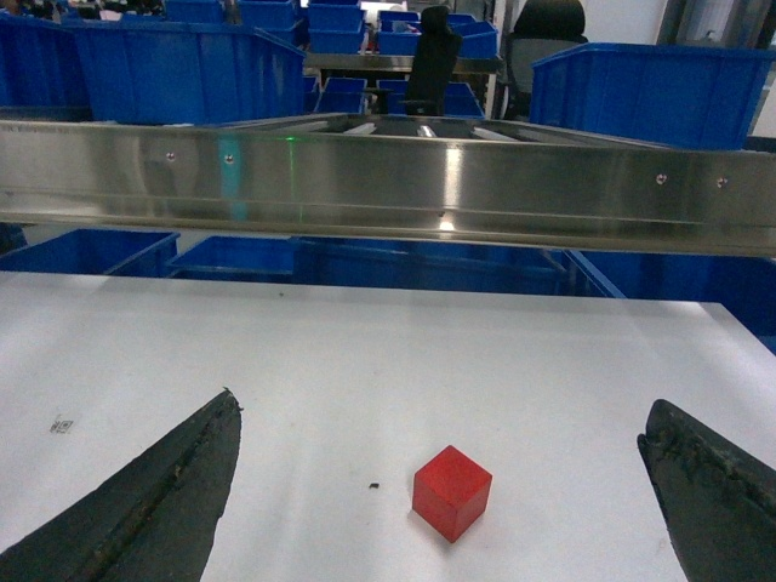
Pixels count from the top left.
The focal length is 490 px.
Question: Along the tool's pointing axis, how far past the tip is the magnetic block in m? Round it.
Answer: approx. 0.12 m

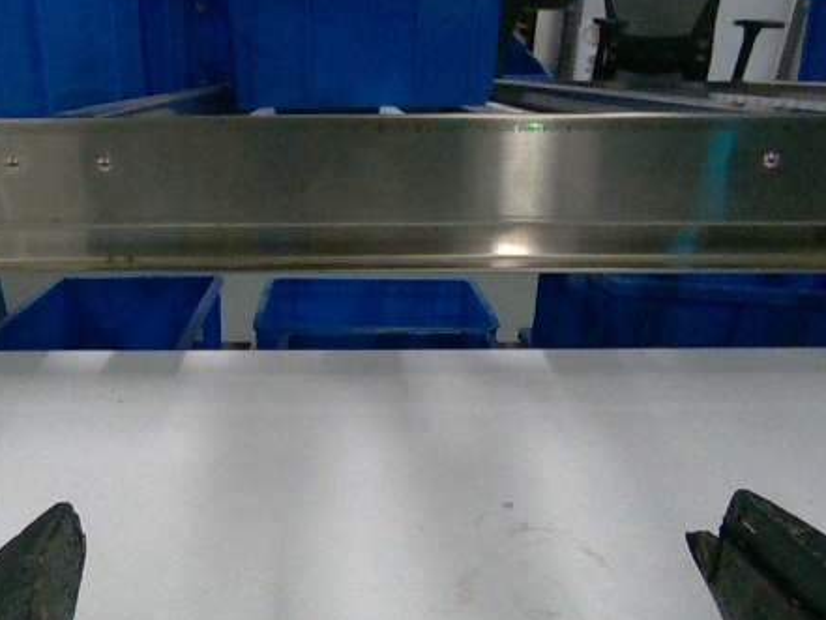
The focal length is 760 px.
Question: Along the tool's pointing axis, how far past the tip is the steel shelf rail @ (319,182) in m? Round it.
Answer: approx. 0.39 m

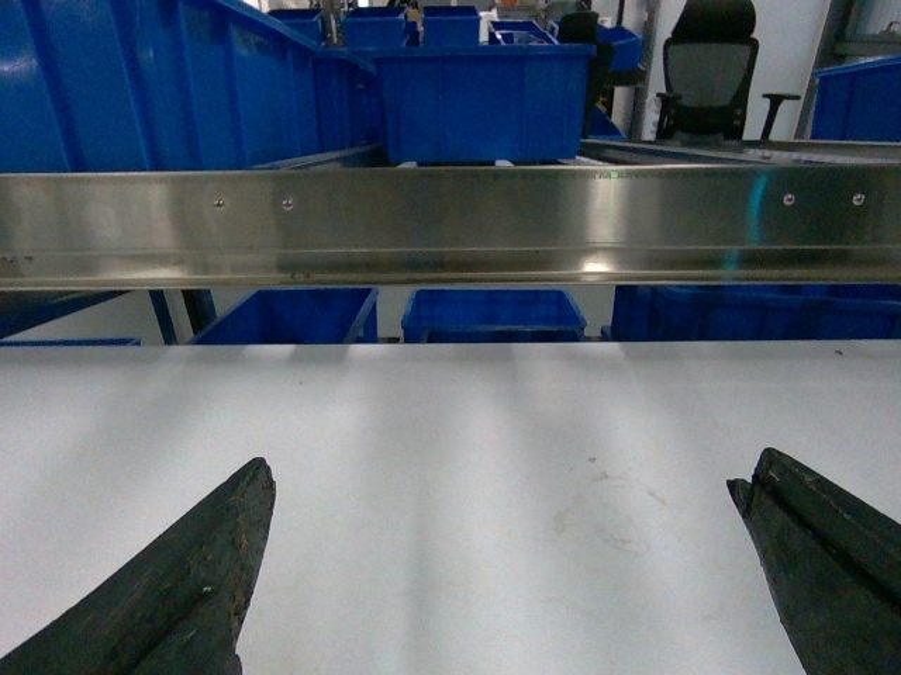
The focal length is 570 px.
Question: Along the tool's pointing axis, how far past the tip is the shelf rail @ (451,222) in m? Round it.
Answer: approx. 0.39 m

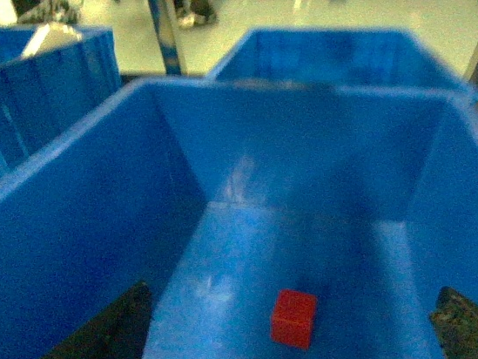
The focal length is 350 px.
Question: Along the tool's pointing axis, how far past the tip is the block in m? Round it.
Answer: approx. 0.14 m

